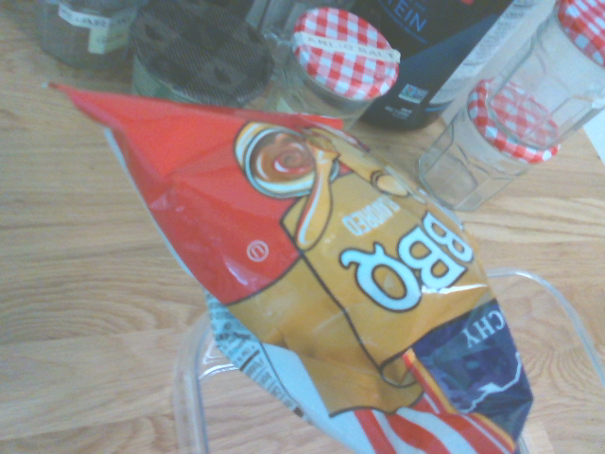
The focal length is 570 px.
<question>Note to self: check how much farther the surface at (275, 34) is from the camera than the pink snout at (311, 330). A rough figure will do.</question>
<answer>There isn't a pink snout in this view.</answer>
<question>Okay, the surface at (517, 296) versus the surface at (30, 433): which one's closer to the camera?</question>
<answer>Pretty sure it's the surface at (30, 433).</answer>
<question>i need the depth for the surface at (111, 357)
A rough figure will do.</question>
<answer>I'd say 33 centimeters.</answer>
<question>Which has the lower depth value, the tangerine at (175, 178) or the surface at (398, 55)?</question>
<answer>I don't see a tangerine.</answer>
